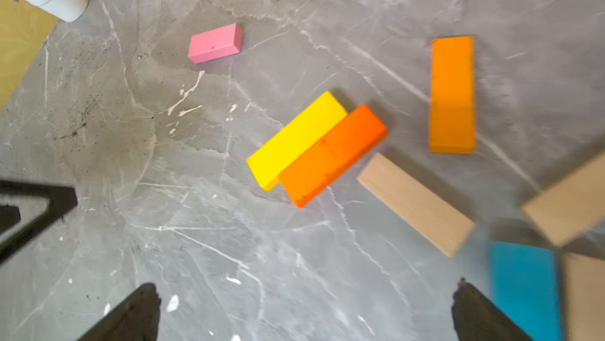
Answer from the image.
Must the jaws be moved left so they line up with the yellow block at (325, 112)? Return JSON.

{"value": false}

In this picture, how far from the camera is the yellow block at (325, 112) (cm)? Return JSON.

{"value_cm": 24.8}

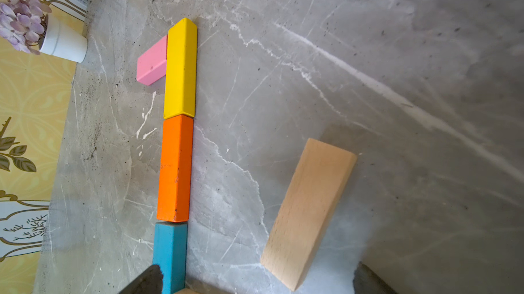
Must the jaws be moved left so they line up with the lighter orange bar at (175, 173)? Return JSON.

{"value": true}

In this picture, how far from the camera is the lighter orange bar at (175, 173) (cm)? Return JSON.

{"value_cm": 17.4}

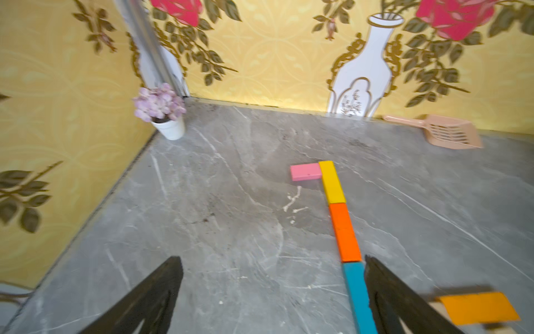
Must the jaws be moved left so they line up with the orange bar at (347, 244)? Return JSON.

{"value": false}

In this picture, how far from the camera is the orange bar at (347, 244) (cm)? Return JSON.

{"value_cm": 29.9}

